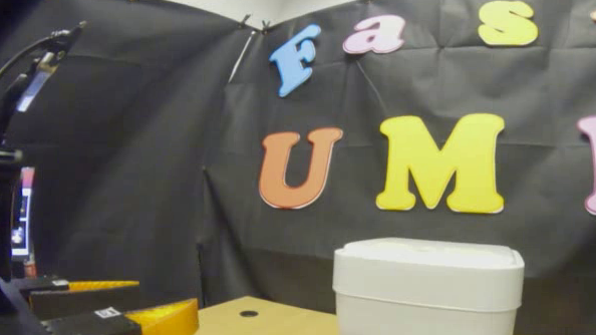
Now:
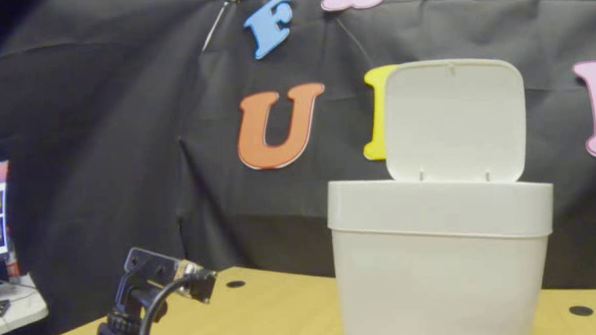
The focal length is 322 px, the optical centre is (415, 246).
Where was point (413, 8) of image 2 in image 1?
[430, 56]
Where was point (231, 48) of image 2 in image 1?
[256, 82]
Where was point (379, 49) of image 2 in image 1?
[395, 98]
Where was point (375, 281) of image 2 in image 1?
out of view
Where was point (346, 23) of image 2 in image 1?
[366, 68]
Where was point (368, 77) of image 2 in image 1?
[384, 127]
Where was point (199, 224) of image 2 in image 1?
[217, 252]
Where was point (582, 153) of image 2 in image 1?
[581, 211]
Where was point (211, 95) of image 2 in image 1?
[235, 129]
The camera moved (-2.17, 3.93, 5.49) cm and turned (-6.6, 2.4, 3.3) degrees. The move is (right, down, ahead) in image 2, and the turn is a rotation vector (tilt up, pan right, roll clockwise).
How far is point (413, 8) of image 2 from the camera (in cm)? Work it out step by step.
In image 1: (430, 56)
Lens distortion: too large to triangulate
Depth ≈ 70.0 cm
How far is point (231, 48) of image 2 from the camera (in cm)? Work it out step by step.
In image 1: (256, 82)
Lens distortion: too large to triangulate
Depth ≈ 80.9 cm
